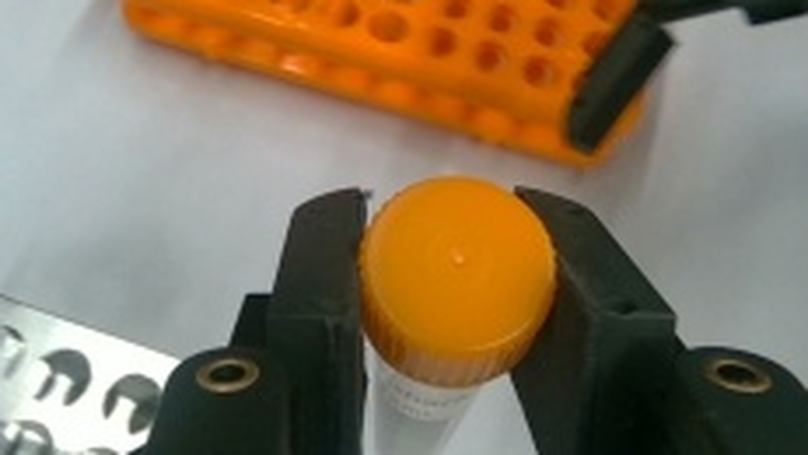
How far should the jaws open to grab the orange cap at 456,246? No need to be exact. Answer in a sentence.
It's about 2 centimetres across.

